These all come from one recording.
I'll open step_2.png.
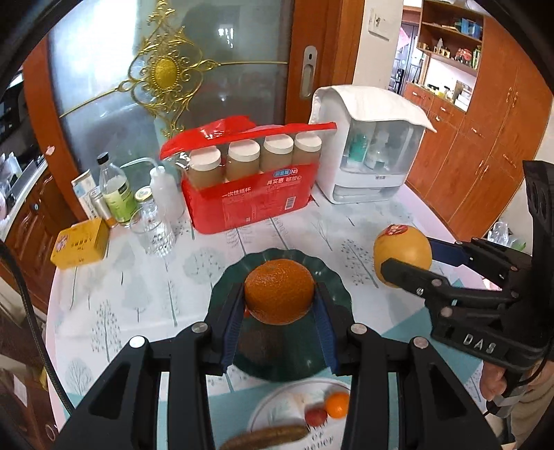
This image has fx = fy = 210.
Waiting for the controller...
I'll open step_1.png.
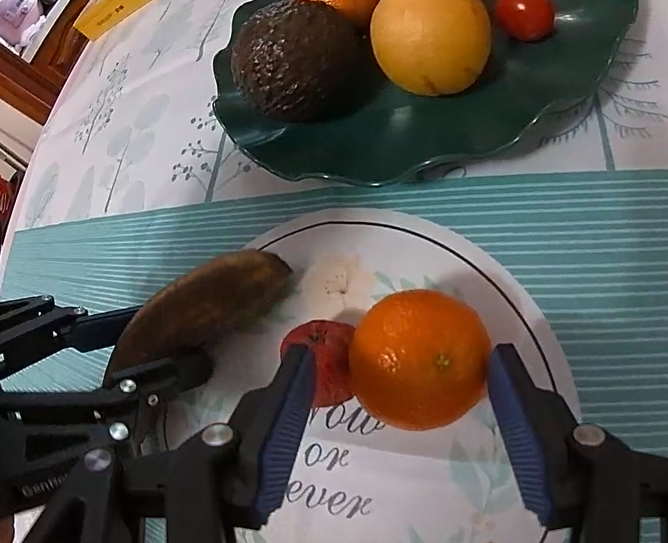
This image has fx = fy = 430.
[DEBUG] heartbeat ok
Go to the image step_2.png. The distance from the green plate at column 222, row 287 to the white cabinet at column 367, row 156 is 0.44 m.
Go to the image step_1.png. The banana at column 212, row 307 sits 0.18 m from the camera.
